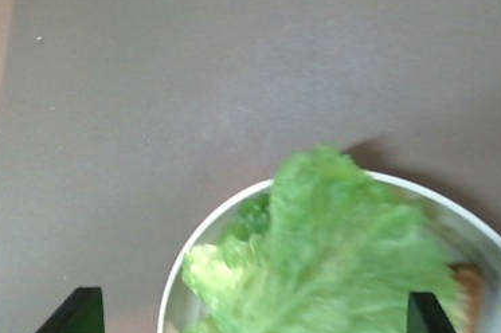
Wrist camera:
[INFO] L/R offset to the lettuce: 1.6 cm right
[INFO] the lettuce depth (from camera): 22.3 cm
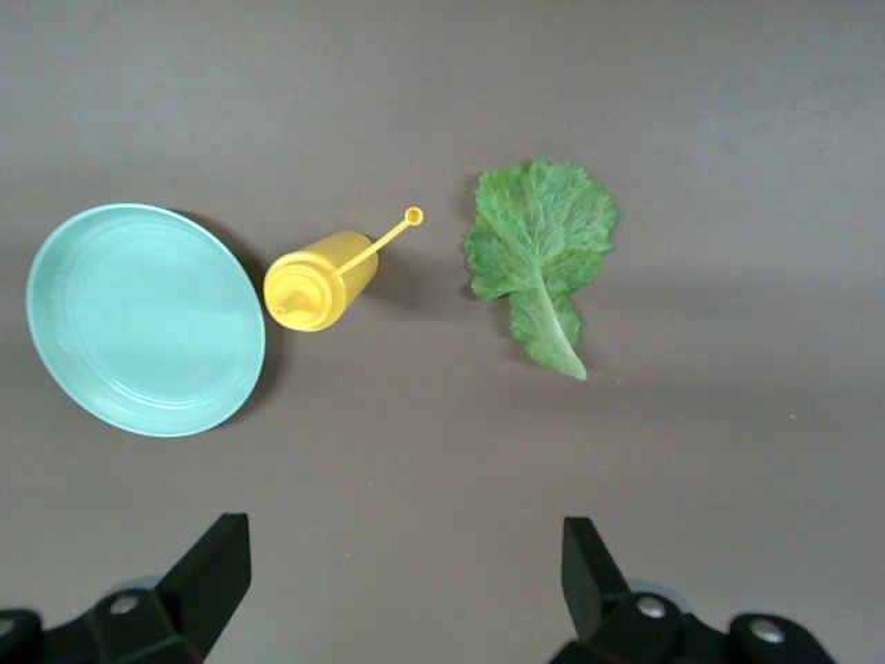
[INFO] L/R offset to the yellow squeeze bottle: 6.1 cm left
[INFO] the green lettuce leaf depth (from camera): 41.0 cm
